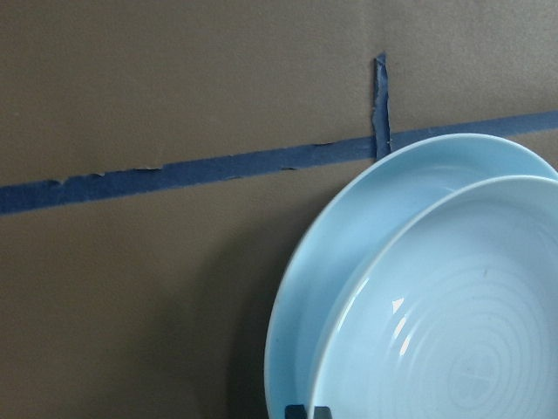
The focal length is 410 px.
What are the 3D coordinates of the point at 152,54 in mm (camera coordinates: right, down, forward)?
(-46, -59, 149)

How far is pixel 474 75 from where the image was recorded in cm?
19.7

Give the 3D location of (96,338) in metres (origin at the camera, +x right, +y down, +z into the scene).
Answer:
(-0.069, 0.045, 0.154)

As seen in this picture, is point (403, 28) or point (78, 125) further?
point (403, 28)

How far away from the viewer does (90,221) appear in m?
0.149

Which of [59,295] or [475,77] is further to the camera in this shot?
[475,77]

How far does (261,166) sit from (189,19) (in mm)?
60

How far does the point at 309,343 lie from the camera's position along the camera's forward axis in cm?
17.8

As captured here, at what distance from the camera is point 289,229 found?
0.572 ft

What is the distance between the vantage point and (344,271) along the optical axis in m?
0.180

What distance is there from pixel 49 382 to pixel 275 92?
0.139 metres

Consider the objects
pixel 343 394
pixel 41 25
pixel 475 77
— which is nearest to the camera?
pixel 41 25

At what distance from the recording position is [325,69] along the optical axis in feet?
0.562

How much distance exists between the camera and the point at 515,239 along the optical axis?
17.9 cm

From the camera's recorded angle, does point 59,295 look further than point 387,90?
No

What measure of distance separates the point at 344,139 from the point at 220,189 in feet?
0.192

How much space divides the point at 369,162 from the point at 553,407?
0.501ft

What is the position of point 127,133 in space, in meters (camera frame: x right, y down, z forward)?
(-0.055, -0.031, 0.149)

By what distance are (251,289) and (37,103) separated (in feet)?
0.341

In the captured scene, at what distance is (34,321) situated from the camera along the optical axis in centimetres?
14.7

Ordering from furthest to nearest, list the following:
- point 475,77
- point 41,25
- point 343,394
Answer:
point 475,77, point 343,394, point 41,25

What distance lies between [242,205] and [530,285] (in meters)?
0.136

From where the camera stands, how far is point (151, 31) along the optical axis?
14.8cm
